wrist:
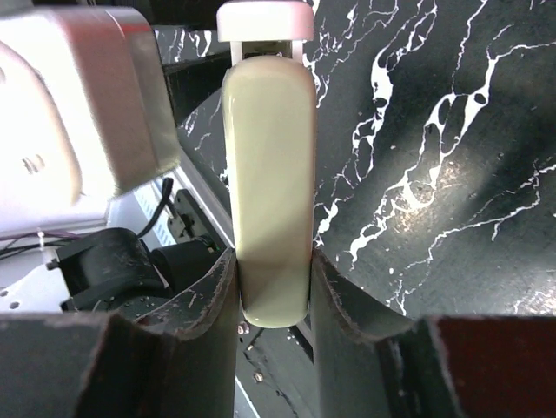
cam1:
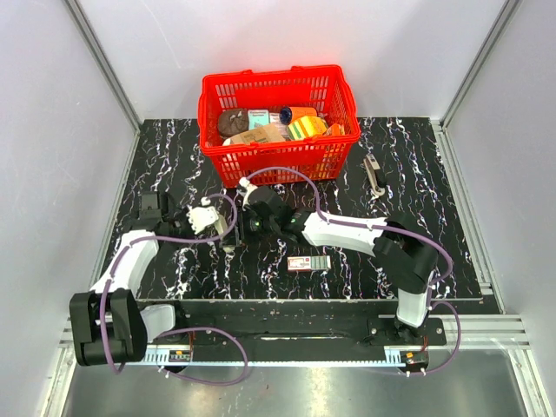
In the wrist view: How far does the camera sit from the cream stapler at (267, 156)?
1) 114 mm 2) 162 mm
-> 1)
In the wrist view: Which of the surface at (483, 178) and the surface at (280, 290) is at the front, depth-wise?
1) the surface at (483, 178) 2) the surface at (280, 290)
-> 2)
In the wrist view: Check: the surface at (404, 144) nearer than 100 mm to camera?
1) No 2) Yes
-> 1)
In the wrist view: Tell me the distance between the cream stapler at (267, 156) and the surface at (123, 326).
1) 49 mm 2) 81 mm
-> 2)
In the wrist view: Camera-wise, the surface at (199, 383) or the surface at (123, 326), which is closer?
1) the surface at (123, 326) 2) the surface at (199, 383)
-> 1)
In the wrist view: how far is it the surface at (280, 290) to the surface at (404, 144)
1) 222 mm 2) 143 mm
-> 2)
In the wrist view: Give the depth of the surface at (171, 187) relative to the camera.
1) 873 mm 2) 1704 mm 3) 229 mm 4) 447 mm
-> 4)
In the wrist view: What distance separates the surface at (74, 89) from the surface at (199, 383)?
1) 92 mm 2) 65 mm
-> 2)
